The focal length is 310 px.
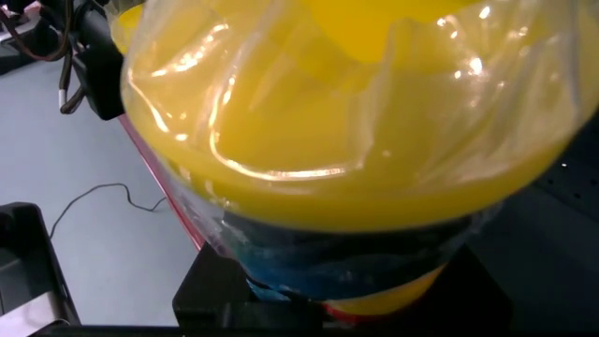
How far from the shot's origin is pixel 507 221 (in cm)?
28.9

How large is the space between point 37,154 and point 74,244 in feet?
2.307

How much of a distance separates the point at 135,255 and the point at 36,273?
849 millimetres

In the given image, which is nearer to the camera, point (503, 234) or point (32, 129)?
point (503, 234)

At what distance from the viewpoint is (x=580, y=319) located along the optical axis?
0.766 ft

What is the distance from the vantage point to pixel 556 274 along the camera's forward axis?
0.839 ft

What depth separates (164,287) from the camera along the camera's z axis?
3.891 feet

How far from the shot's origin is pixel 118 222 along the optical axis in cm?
138.2

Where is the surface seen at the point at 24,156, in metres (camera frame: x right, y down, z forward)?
(-1.509, -0.062, 1.692)

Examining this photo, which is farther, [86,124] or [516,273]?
[86,124]

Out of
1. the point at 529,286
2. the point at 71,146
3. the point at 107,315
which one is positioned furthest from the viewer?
the point at 71,146

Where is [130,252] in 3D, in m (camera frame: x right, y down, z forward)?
(-0.706, 0.355, 1.291)

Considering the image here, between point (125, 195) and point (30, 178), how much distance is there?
59.2 cm

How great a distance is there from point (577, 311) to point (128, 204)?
156.2 centimetres

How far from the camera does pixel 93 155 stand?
163.6 cm

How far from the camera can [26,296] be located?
1.528 ft

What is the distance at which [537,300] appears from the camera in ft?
0.797

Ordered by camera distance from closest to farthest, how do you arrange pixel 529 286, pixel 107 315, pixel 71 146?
pixel 529 286, pixel 107 315, pixel 71 146

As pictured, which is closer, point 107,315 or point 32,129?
point 107,315

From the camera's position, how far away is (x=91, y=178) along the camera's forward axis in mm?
1548

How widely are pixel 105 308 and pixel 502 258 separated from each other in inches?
53.79

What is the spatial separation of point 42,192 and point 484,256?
1.916 m

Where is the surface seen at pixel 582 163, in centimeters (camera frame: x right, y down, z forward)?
(25.4, -0.4, 27.5)
